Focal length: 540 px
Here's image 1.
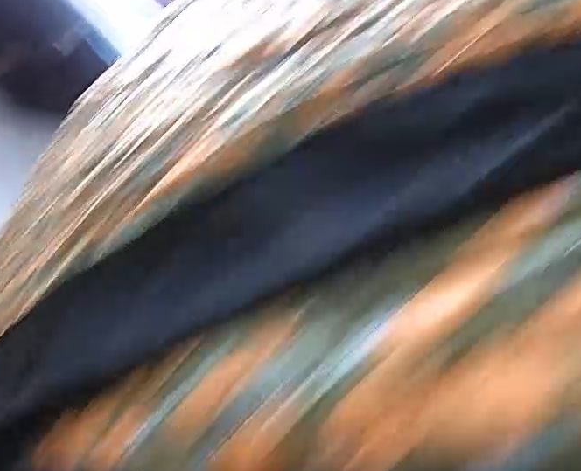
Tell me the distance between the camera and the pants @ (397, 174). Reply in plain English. Roughly 33.0cm.
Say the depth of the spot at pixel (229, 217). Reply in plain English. Approximately 41.8cm.
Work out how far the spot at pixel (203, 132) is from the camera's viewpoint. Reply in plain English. The spot at pixel (203, 132) sits about 59.1cm away.
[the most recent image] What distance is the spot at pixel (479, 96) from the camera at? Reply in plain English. Maybe 33.2cm.
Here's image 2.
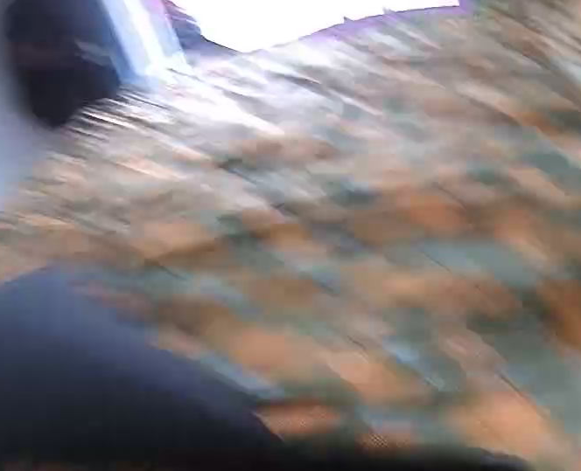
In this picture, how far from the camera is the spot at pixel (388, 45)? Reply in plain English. It's roughly 114.4cm from the lens.
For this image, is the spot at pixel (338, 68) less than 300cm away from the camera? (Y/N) Y
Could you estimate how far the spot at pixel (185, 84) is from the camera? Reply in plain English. Depth: 158.1cm.
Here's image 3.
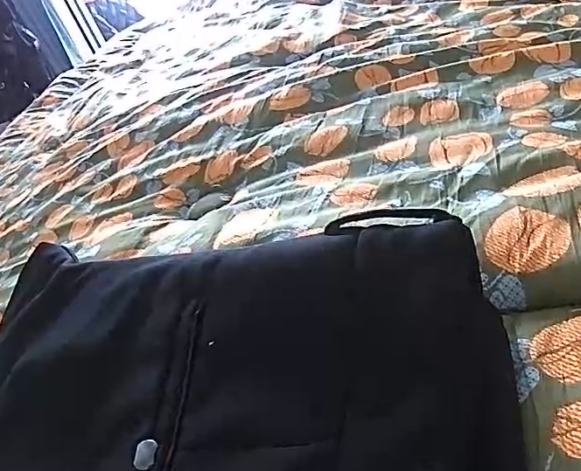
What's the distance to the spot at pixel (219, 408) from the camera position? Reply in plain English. Roughly 17.8cm from the viewpoint.
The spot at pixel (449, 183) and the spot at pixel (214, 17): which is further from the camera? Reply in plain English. The spot at pixel (214, 17) is the farther one.
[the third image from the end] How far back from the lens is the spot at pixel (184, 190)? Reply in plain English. About 51.3cm.
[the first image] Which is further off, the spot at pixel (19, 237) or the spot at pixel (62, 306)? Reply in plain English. I think the spot at pixel (19, 237).
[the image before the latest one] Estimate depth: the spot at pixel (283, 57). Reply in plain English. The depth is 140.6cm.
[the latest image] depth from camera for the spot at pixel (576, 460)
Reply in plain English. 15.2cm.
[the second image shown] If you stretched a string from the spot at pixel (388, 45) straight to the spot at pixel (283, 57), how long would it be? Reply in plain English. Around 35.5cm, point to point.
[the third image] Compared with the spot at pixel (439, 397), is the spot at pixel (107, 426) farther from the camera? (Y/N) Y
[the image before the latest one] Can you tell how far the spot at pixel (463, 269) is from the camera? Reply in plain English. It's 38.3cm away.
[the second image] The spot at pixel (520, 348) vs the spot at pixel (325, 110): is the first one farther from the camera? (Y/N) N
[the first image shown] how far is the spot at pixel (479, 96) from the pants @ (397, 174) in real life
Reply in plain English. Somewhere around 7.8cm.
